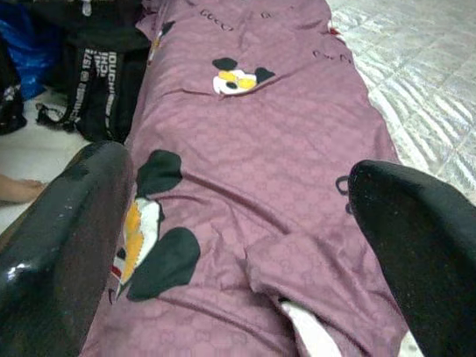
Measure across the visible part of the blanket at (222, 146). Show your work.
Real size ~ 45.9 cm
Endpoints: (128, 146), (393, 146)
Size in the image = 393 - 128 = 265 px
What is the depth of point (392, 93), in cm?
75.9
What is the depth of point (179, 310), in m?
0.370
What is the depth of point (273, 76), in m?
0.740
